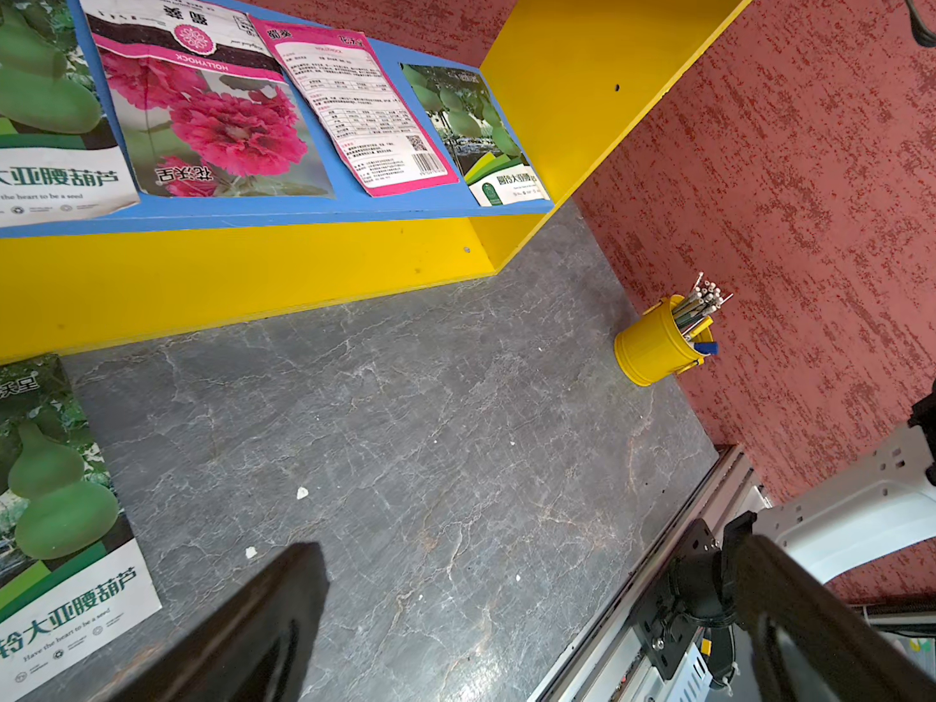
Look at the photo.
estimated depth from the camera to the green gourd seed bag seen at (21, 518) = 10in.
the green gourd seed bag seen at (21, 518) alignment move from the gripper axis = Left: 12in, down: 5in.
